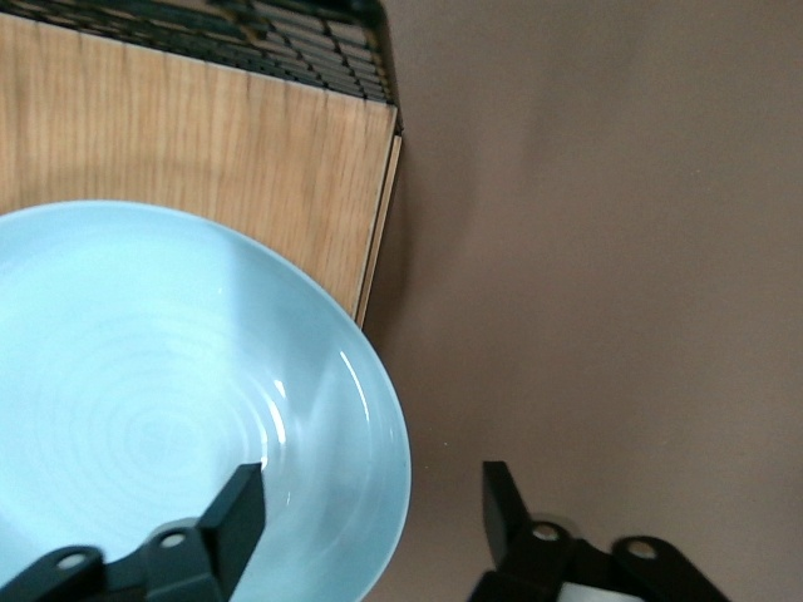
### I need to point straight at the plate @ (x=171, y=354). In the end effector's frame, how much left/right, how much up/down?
95 mm left and 30 mm up

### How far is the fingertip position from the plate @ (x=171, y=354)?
116 mm

